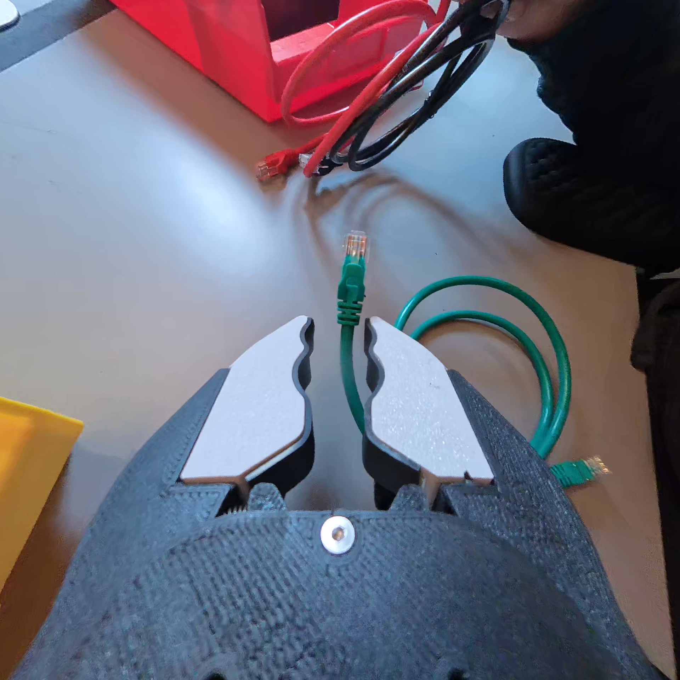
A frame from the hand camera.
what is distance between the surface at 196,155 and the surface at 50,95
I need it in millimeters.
128 millimeters
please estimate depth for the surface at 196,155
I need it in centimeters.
23.0 centimeters
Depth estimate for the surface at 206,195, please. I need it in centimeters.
21.7 centimeters
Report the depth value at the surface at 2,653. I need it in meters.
0.112 meters
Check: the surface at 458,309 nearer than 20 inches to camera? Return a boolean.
true
